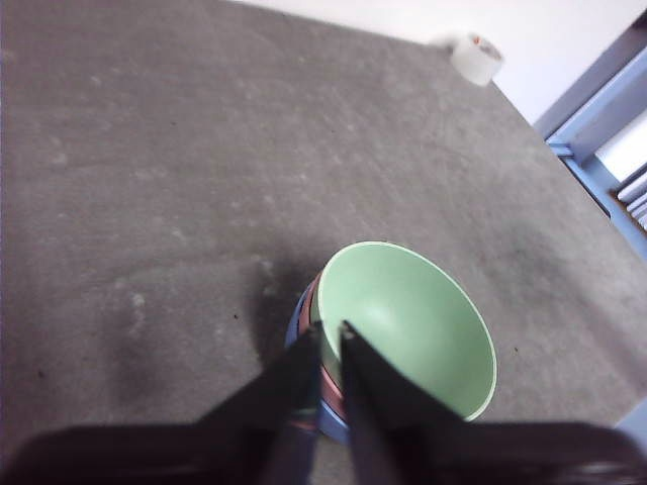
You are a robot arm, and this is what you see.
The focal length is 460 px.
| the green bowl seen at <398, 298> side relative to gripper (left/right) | Right. |
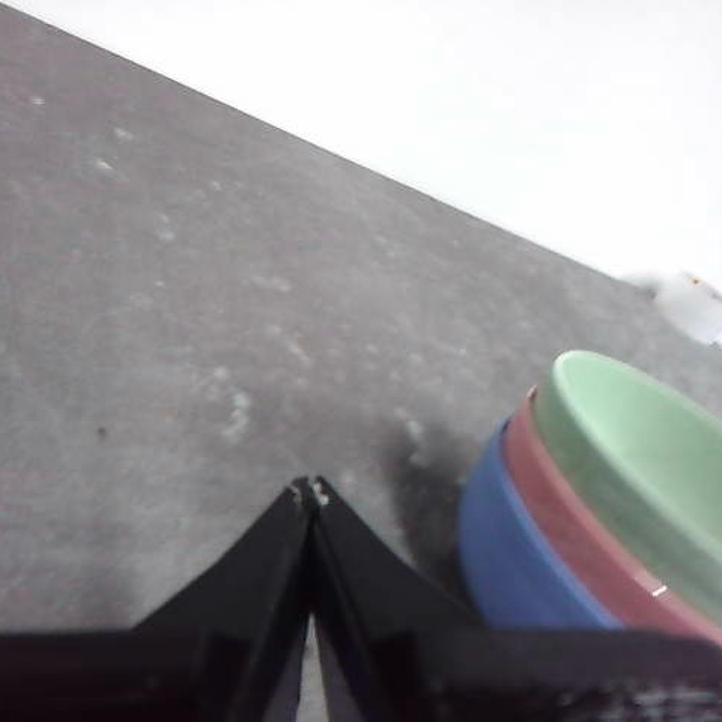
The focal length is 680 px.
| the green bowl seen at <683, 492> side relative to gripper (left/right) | Right. |
